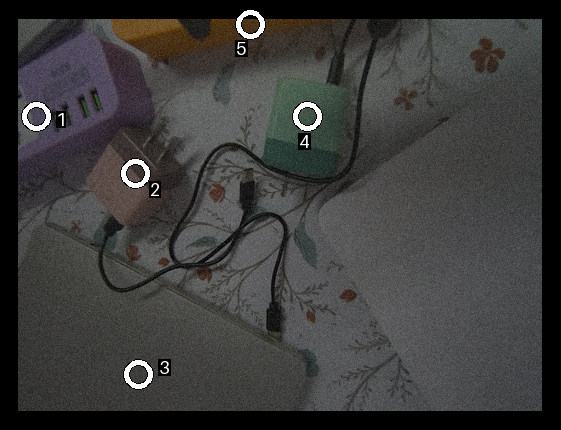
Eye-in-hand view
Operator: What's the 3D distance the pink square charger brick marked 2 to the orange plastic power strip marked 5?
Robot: 4.1 inches
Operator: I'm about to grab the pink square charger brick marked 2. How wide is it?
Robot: 1.9 inches
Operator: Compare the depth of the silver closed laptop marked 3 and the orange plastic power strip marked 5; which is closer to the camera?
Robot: the orange plastic power strip
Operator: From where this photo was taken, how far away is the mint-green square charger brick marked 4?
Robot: 6.1 inches
